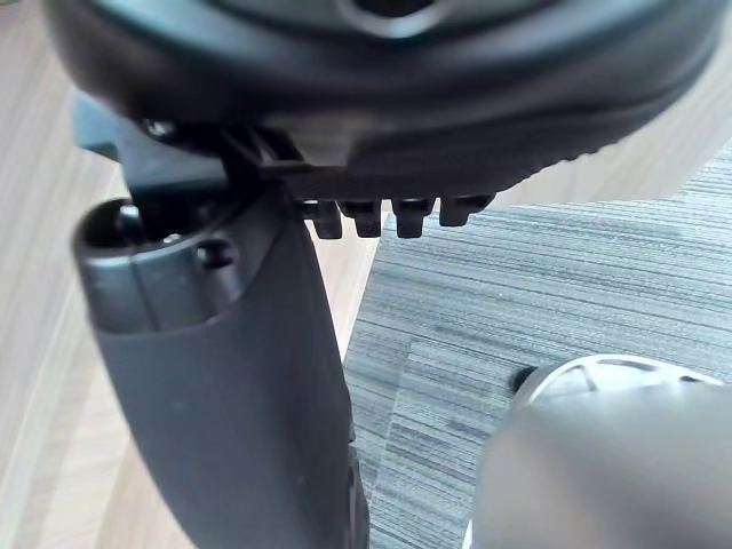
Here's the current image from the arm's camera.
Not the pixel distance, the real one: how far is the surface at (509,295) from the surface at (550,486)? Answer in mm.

461 millimetres

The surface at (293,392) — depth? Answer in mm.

61 millimetres

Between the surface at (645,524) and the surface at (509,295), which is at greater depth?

The surface at (509,295)

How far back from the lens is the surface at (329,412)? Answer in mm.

72 millimetres

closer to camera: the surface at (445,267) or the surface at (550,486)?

The surface at (550,486)

